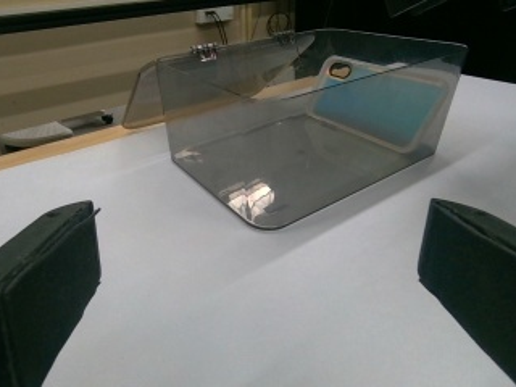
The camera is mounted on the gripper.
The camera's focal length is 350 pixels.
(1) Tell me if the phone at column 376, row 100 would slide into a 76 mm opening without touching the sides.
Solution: yes
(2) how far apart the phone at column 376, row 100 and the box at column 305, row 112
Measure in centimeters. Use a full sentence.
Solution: The straight-line distance between the phone at column 376, row 100 and the box at column 305, row 112 is 6.9 cm.
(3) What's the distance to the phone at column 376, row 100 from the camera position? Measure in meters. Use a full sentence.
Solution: The phone at column 376, row 100 lies at roughly 0.247 m from the camera.
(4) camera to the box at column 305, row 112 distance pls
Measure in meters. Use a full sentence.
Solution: The estimated depth of the box at column 305, row 112 from the camera is 0.214 m.
